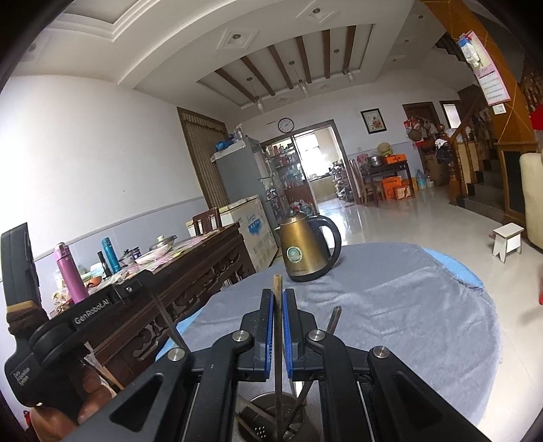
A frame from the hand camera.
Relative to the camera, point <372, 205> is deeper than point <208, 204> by 3.6 feet.
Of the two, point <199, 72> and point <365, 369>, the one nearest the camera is point <365, 369>.
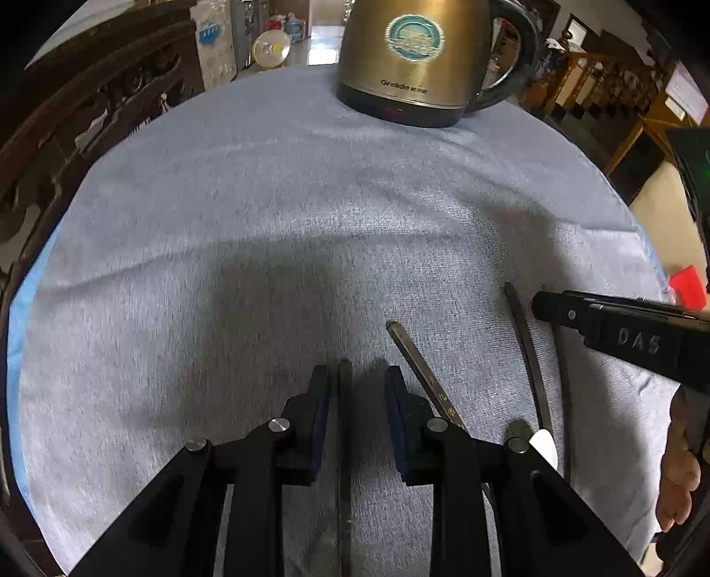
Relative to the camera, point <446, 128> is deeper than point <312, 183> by 0.2 feet.
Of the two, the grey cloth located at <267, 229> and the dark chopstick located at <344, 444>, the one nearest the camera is the dark chopstick.
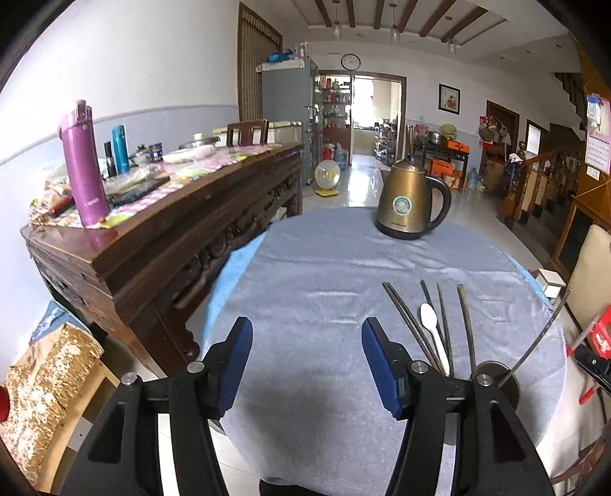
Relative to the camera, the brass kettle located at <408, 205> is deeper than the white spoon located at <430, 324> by 0.7 feet.
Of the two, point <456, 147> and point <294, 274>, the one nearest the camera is point <294, 274>.
